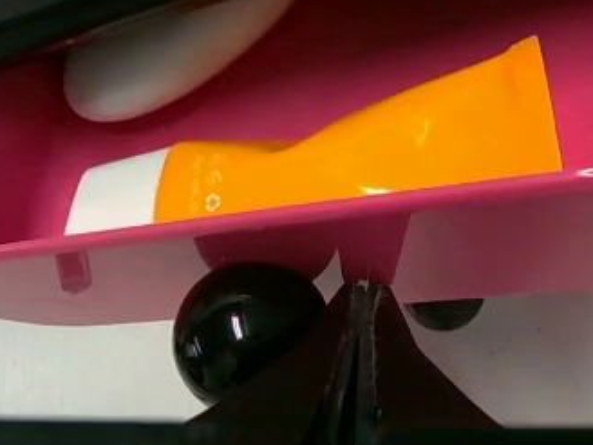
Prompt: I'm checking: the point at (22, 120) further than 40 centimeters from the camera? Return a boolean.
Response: False

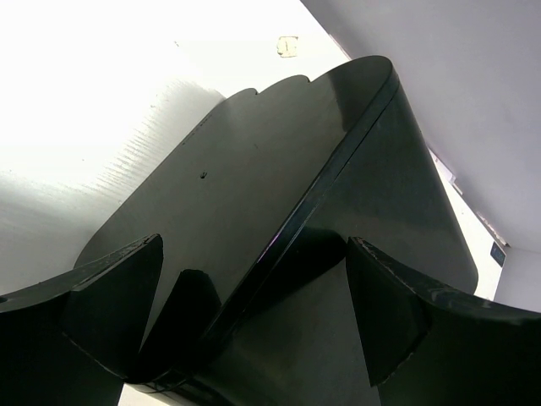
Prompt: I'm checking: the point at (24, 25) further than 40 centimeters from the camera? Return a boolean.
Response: False

